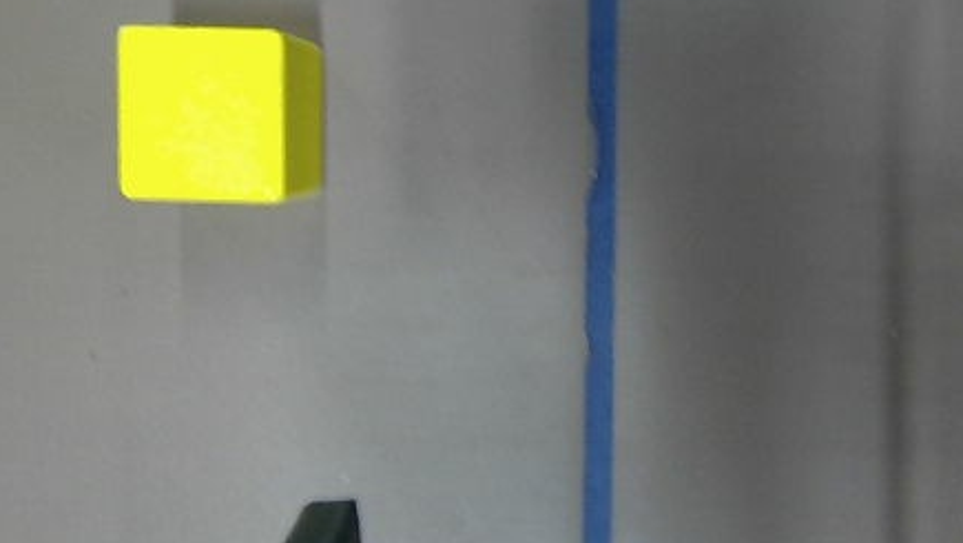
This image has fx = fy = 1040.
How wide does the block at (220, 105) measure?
About 0.06 m.
